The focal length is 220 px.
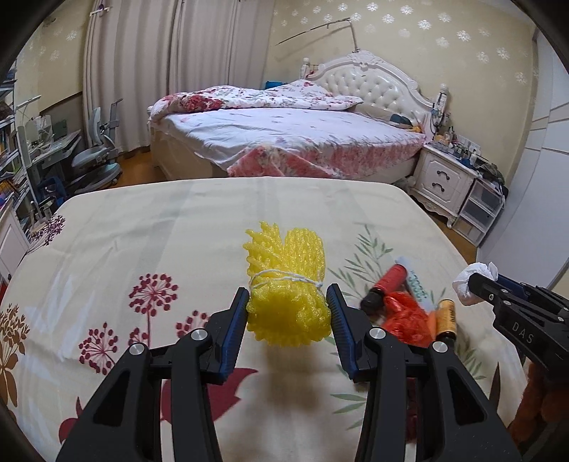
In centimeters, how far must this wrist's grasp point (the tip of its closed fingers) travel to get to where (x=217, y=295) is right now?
9.8

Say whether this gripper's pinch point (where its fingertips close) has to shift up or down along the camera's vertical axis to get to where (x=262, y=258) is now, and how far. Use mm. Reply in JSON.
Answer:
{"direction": "up", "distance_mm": 23}

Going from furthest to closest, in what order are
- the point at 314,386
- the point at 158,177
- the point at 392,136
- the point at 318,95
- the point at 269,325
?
the point at 318,95, the point at 158,177, the point at 392,136, the point at 314,386, the point at 269,325

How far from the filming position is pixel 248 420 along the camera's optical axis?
0.115m

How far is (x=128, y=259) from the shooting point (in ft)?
0.696

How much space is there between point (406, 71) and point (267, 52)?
6.567 feet

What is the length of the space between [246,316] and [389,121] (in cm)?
199.5

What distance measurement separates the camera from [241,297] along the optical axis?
10.8 cm

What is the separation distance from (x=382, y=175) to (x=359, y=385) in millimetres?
1285

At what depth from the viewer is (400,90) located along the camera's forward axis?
1605 mm

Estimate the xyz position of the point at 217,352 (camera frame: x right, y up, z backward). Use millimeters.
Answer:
(-26, -42, -70)

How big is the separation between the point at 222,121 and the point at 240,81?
2.335 metres

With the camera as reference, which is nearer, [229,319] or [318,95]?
[229,319]

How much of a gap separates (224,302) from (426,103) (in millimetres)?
2338

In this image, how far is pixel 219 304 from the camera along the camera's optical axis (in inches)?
7.54

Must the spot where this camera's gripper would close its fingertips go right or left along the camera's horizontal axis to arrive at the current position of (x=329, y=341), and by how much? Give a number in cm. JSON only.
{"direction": "right", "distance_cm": 3.7}

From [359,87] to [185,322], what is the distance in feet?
8.573

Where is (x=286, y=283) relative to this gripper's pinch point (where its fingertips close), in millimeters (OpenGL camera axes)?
(0, 12, 20)

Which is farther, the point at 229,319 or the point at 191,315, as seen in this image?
the point at 191,315

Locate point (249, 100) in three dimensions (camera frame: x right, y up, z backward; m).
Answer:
(-0.241, 0.873, -1.160)

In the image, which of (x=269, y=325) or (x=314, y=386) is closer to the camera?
(x=269, y=325)

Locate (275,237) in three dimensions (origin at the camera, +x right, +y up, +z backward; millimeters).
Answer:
(-8, 1, -140)

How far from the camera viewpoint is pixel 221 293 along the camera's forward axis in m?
0.202

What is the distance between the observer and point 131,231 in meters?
0.248

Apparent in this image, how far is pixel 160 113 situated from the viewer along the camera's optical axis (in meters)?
1.071

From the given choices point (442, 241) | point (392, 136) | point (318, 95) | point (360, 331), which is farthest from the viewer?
point (318, 95)

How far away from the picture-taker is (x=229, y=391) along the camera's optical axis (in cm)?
13.1
